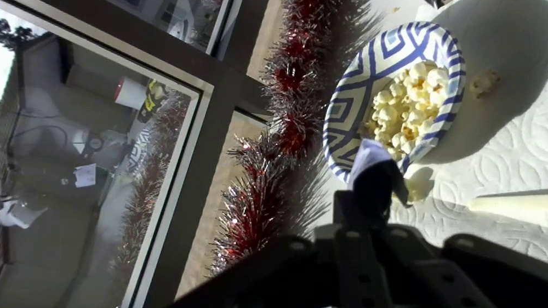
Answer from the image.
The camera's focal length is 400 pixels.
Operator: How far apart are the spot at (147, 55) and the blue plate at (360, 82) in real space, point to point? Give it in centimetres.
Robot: 37.4 centimeters
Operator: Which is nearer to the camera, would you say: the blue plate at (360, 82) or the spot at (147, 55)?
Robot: the blue plate at (360, 82)
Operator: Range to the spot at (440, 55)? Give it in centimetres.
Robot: 34.1 centimeters
